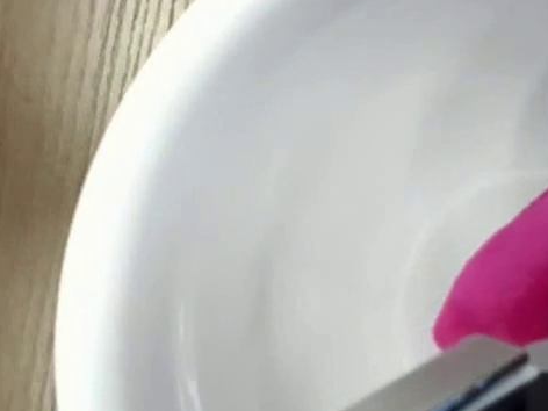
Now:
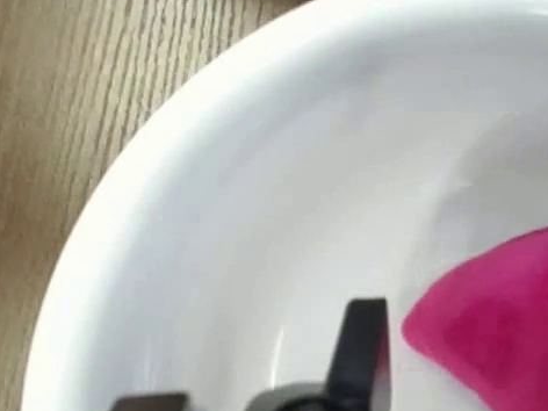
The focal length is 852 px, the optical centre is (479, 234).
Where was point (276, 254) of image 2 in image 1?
[362, 169]
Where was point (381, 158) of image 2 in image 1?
[468, 63]
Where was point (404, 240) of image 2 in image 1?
[494, 151]
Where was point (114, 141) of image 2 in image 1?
hidden
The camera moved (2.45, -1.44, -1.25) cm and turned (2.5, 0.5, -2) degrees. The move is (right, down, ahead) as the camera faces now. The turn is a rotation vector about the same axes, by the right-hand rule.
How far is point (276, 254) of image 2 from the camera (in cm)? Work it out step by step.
Same point in image 1: (362, 169)
Lens distortion: small
Corrected for the turn = (362, 169) rotated by (-2.5, -0.5, 2) degrees = (356, 202)
Disparity in x = 356 − 276 = 80 px
Pixels from centre = 356 − 479 = -123 px
Depth = (focal length × move right − pixels from centre × move ahead) / disparity = (852 × 2.45 − (-123) × (-1.25)) / 80 = (2087.4 − 153.75) / 80 = 1933.65 / 80 = 24.2 cm
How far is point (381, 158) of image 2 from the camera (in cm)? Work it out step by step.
Same point in image 1: (468, 63)
Lens distortion: small
Corrected for the turn = (468, 63) rotated by (-2.5, -0.5, 2) degrees = (466, 101)
Disparity in x = 466 − 381 = 85 px
Pixels from centre = 466 − 479 = -13 px
Depth = (focal length × move right − pixels from centre × move ahead) / disparity = (852 × 2.45 − (-13) × (-1.25)) / 85 = (2087.4 − 16.25) / 85 = 2071.15 / 85 = 24.4 cm
